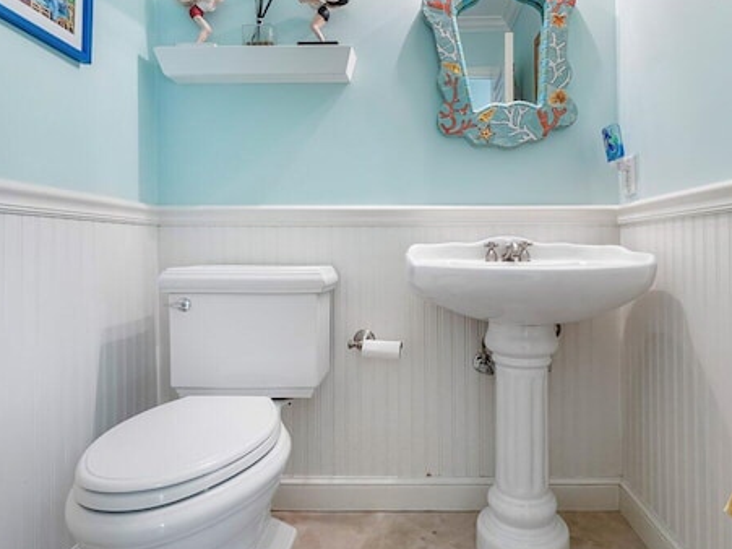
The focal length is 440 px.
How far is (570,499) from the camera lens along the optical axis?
134cm

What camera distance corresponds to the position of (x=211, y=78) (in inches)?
56.7

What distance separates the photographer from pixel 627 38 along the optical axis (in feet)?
4.03

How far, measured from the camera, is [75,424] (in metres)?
1.19

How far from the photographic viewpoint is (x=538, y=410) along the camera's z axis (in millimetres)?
1091

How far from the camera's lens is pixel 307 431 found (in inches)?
57.1

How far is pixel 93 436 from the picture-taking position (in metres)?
1.25

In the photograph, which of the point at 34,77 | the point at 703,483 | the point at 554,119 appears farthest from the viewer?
the point at 554,119

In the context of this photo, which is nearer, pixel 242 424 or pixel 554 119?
pixel 242 424

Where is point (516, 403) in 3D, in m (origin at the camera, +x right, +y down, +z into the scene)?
(0.40, 0.34, 1.10)

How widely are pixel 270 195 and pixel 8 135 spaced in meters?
0.62

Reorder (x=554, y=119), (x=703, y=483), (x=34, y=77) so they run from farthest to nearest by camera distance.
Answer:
(x=554, y=119), (x=34, y=77), (x=703, y=483)

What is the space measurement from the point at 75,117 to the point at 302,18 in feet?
2.38

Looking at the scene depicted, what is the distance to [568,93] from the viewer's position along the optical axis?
1.31m

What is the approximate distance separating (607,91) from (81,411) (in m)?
1.76

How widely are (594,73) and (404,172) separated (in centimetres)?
70

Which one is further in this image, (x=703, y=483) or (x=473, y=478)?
(x=473, y=478)

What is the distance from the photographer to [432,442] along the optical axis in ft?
4.58

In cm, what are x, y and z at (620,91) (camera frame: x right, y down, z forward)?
(82, -58, 127)

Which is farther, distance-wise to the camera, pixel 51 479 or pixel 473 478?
pixel 473 478

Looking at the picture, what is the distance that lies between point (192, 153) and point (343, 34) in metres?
0.63

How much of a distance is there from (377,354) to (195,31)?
121cm

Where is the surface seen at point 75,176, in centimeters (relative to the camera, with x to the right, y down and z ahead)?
(-72, -25, 120)
